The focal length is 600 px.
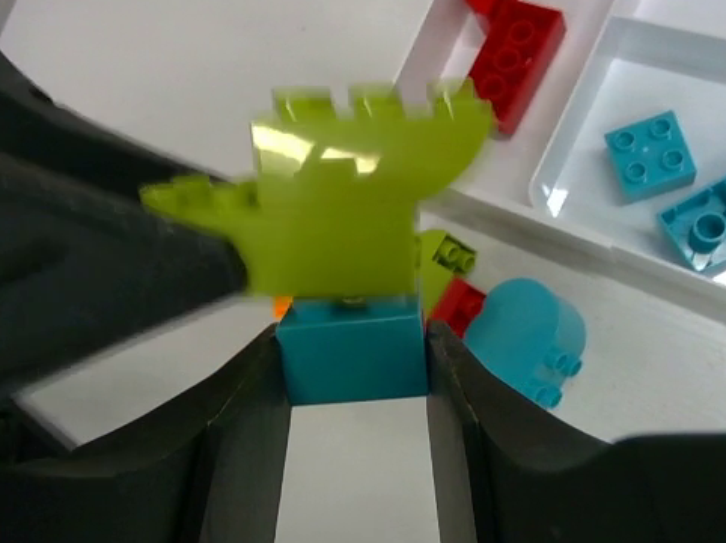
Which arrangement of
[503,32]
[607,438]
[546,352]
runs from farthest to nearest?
[503,32] > [607,438] > [546,352]

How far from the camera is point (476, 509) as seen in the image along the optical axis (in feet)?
0.219

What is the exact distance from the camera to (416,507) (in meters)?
0.308

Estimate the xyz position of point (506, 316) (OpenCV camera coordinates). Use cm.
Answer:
(6.1, 1.9, 25.3)

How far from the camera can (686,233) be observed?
0.835 ft

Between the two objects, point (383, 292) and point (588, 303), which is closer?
point (383, 292)

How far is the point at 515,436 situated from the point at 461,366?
0.106 ft

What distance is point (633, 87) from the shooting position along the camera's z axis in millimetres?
290

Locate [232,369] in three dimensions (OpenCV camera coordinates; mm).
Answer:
(-24, 18, 111)

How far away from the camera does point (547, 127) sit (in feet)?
1.009

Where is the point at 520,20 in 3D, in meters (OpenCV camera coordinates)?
(0.082, -0.131, 0.302)

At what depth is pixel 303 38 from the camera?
1.286ft

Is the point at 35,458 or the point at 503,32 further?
the point at 35,458

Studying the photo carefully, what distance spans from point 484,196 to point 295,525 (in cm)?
21.0

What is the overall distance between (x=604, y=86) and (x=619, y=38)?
24mm

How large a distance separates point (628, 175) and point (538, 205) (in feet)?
0.139

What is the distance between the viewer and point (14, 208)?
0.118 m

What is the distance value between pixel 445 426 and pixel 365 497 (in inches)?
9.52

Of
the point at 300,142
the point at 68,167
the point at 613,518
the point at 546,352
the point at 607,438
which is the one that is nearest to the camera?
the point at 613,518

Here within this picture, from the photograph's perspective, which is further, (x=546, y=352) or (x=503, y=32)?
(x=503, y=32)

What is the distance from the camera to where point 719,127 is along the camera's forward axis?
270 millimetres

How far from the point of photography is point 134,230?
0.119 m

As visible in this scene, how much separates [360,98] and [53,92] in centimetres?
47.4
